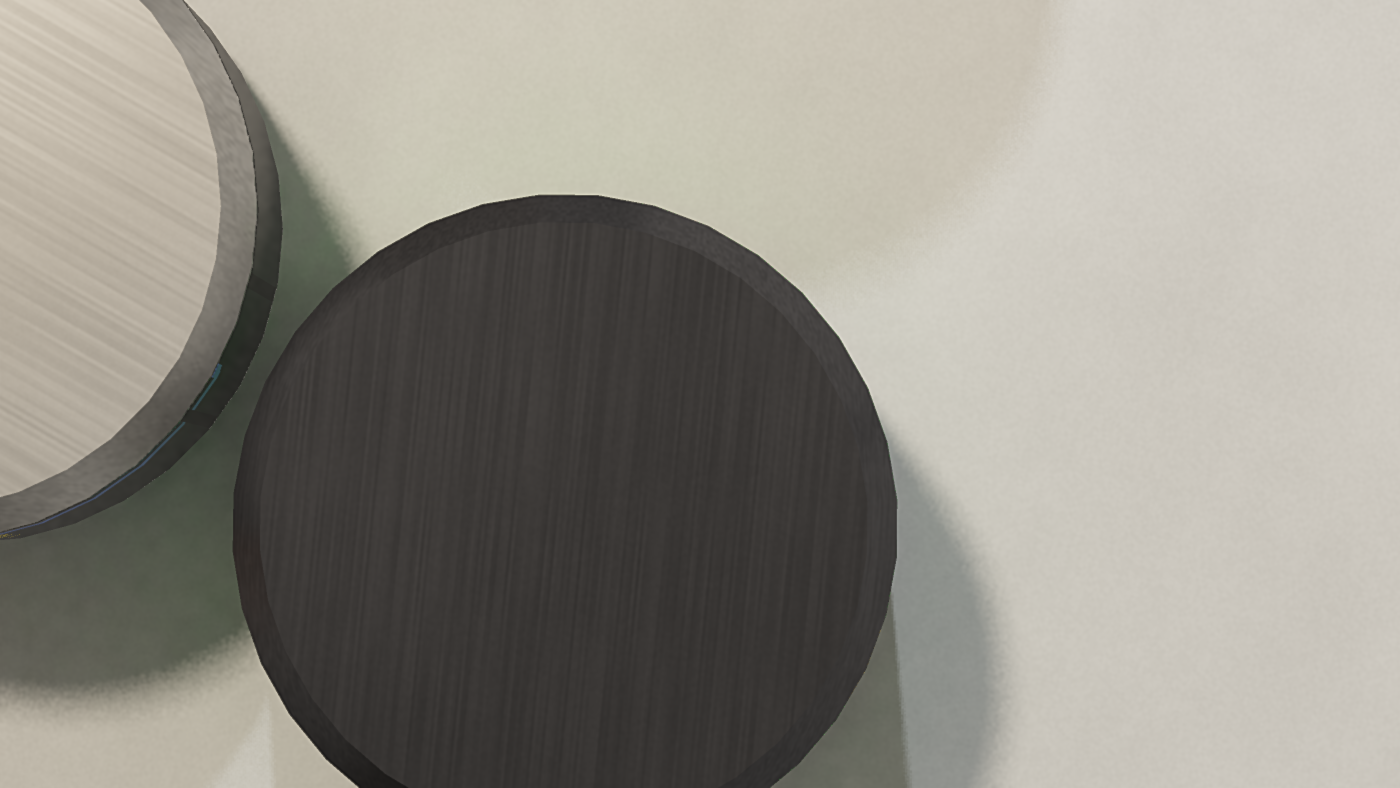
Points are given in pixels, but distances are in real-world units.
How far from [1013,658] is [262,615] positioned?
104 millimetres

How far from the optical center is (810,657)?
1.357 feet

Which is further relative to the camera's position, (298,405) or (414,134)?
(414,134)

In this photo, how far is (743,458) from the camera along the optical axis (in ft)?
1.361

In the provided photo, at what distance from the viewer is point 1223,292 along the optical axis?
1.480ft

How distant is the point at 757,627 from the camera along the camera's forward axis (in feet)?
1.358

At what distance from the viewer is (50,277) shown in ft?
1.362

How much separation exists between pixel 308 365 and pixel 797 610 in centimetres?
6.9

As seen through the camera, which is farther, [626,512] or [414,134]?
[414,134]

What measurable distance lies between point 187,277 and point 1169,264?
0.134m

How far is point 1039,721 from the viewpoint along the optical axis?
448 millimetres

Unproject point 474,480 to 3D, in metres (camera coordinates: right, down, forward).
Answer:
(-0.029, 0.011, 0.415)

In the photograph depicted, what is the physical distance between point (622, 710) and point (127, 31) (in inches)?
4.19

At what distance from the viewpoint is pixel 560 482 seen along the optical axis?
0.415 metres

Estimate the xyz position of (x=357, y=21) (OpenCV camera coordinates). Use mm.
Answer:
(-47, -51, 452)

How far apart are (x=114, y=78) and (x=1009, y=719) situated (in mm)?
148

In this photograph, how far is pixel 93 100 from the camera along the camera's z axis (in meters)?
0.416

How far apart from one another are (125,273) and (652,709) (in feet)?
0.284

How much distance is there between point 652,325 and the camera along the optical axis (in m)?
0.416

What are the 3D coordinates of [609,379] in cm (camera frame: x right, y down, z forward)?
(-1.1, -0.2, 41.5)
